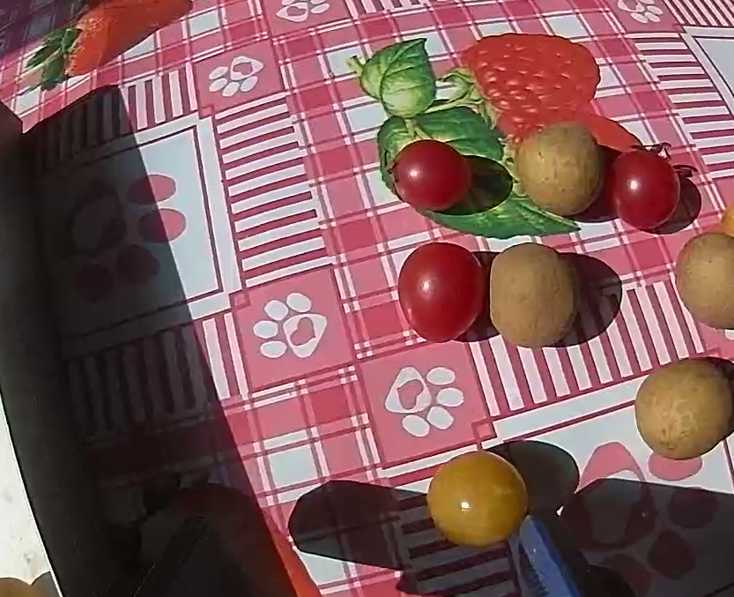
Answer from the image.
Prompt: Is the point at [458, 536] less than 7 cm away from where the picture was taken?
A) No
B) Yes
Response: A

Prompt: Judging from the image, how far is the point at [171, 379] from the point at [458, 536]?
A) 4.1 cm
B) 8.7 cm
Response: B

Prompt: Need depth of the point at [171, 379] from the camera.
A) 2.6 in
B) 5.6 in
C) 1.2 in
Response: B

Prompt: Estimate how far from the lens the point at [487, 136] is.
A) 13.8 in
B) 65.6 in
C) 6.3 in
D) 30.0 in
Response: C

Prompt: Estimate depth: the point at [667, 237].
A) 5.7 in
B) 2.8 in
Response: A

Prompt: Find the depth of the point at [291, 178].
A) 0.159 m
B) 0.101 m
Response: A

